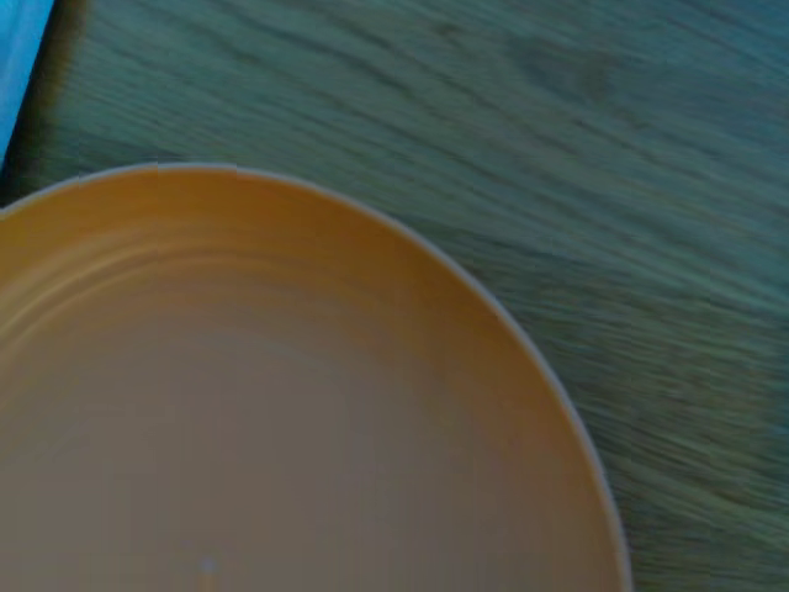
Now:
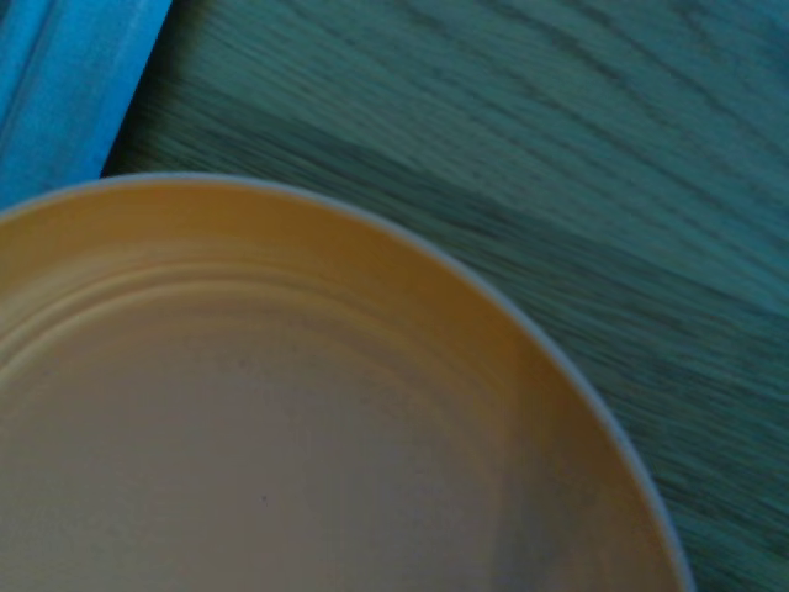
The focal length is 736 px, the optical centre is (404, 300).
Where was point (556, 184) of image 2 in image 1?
[369, 175]
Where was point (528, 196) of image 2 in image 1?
[349, 188]
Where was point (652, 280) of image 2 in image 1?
[452, 241]
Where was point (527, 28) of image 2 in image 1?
[330, 56]
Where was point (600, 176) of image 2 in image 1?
[402, 165]
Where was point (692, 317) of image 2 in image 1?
[485, 265]
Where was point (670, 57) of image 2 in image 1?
[441, 67]
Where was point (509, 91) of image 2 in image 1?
[323, 107]
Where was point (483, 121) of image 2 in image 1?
[306, 132]
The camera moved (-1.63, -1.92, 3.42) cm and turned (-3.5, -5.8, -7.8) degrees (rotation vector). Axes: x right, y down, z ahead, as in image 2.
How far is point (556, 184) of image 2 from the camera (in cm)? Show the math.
Same point in image 1: (369, 175)
Lens distortion: small
Corrected for the turn = (369, 175) rotated by (3.5, 5.8, 7.8) degrees = (464, 130)
Disparity in x = 464 - 556 = -92 px
Pixels from centre = 464 - 404 = 60 px
Depth = (focal length * move right - pixels from centre * move ahead) / disparity = (736 * (-1.63) - 60 * 3.42) / (-92) = (-1199.68 - 205.2) / (-92) = -1404.88 / (-92) = 15.3 cm
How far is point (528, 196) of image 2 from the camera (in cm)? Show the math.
Same point in image 1: (349, 188)
Lens distortion: small
Corrected for the turn = (349, 188) rotated by (3.5, 5.8, 7.8) degrees = (442, 140)
Disparity in x = 442 - 528 = -86 px
Pixels from centre = 442 - 404 = 38 px
Depth = (focal length * move right - pixels from centre * move ahead) / disparity = (736 * (-1.63) - 38 * 3.42) / (-86) = (-1199.68 - 129.96) / (-86) = -1329.64 / (-86) = 15.5 cm
